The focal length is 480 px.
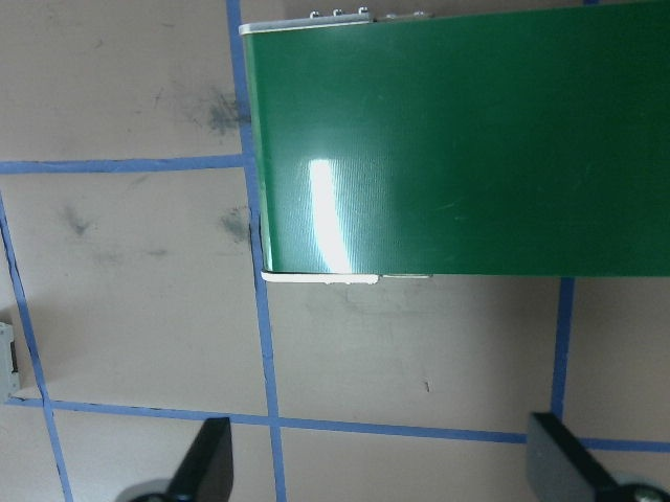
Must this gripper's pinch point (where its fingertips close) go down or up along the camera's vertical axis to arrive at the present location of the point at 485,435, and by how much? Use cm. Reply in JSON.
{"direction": "down", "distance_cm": 9.8}

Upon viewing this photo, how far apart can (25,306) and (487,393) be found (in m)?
0.431

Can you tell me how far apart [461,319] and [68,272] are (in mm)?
351

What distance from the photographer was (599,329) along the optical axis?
36.8cm

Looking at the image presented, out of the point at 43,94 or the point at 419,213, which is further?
the point at 43,94

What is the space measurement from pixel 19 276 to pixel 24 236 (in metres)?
0.042

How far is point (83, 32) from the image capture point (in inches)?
14.88

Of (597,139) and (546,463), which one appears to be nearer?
(546,463)

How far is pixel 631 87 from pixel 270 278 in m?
0.241

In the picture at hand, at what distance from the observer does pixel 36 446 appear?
1.669 ft

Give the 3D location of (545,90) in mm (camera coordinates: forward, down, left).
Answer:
(270, -89, -115)

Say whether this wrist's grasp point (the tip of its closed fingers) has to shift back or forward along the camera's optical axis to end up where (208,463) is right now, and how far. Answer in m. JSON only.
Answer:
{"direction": "back", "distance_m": 0.040}

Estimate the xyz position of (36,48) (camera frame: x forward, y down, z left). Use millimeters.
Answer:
(389, -163, 245)

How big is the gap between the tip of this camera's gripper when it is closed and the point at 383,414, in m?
0.276

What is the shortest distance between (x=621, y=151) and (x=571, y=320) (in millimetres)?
150

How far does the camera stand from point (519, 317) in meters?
0.377

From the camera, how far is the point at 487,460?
0.415 metres

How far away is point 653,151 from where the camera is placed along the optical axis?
0.877ft

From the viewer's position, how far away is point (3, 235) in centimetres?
44.3

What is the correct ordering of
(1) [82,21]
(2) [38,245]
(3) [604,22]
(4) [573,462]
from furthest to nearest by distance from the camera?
(2) [38,245]
(1) [82,21]
(3) [604,22]
(4) [573,462]

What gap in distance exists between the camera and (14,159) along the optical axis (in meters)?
0.420

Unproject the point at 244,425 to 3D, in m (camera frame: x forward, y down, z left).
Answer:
(0.452, 0.164, 0.089)

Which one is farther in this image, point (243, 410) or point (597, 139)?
point (243, 410)

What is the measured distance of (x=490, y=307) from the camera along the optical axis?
0.379m

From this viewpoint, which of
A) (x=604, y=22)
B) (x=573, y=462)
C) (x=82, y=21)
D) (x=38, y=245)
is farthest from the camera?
(x=38, y=245)

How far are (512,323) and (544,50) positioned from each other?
8.02 inches

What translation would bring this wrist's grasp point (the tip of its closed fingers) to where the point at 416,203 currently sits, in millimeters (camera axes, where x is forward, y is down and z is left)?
(138, -87, -35)
